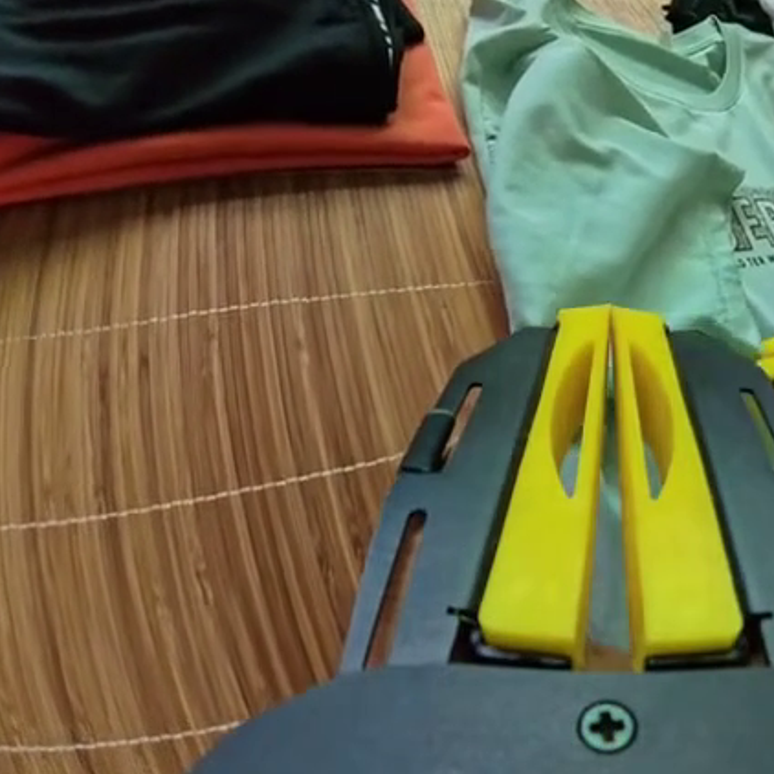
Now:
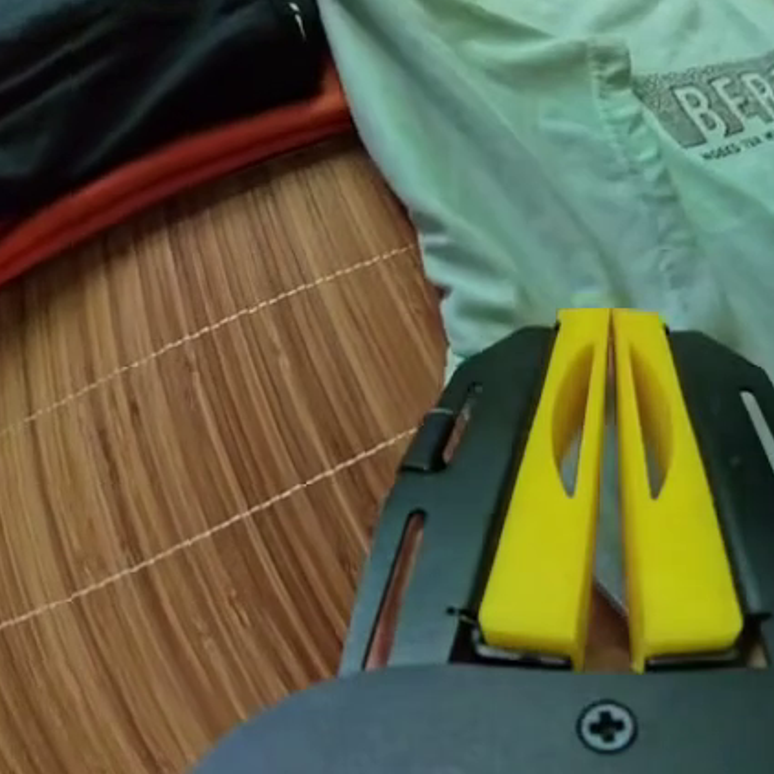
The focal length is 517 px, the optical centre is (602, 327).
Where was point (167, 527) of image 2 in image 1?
[150, 485]
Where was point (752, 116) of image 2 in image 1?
[761, 238]
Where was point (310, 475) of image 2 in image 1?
[307, 471]
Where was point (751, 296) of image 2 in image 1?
hidden
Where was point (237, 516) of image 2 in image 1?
[225, 492]
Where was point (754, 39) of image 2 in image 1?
out of view
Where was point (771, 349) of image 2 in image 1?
hidden
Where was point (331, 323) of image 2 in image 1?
[357, 335]
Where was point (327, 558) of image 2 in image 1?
[307, 554]
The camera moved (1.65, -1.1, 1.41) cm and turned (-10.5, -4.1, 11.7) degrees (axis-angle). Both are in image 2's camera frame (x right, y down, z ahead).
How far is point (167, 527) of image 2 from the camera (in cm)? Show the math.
In image 1: (150, 485)
Lens distortion: too large to triangulate
Estimated depth ≈ 11.3 cm
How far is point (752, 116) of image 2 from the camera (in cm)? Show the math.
In image 1: (761, 238)
Lens distortion: too large to triangulate
Estimated depth ≈ 26.8 cm
